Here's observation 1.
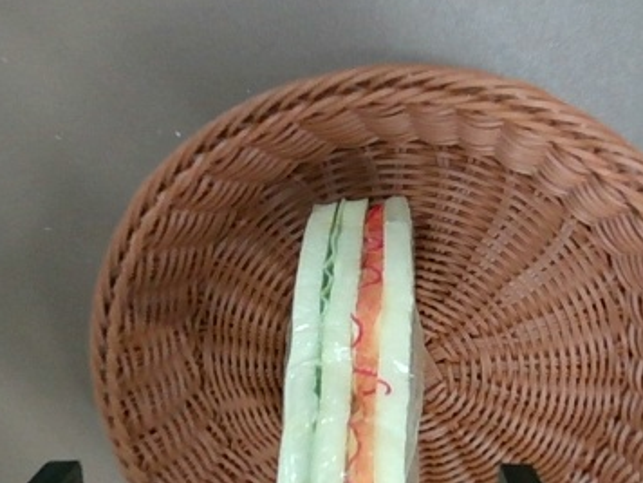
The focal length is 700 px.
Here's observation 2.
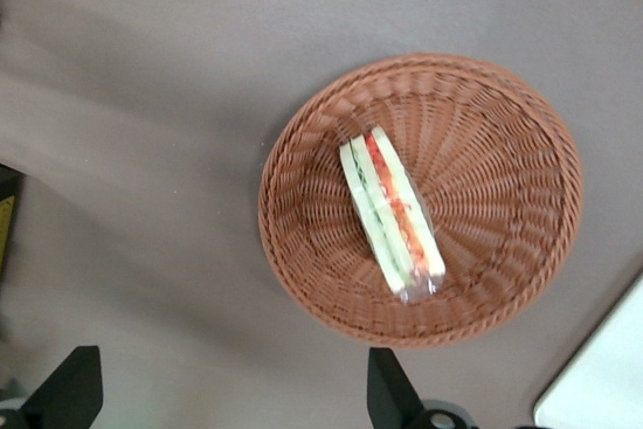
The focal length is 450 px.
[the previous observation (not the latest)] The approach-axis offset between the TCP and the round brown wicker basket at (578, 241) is 16.6 cm.
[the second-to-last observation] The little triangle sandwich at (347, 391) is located 11.2 cm from the end effector's fingertips.
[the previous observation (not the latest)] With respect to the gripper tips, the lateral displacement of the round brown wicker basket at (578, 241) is 12.0 cm to the right.
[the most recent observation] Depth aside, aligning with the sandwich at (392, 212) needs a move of 11.7 cm to the right and 1.1 cm up.
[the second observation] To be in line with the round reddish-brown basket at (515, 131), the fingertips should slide 23.8 cm to the right.
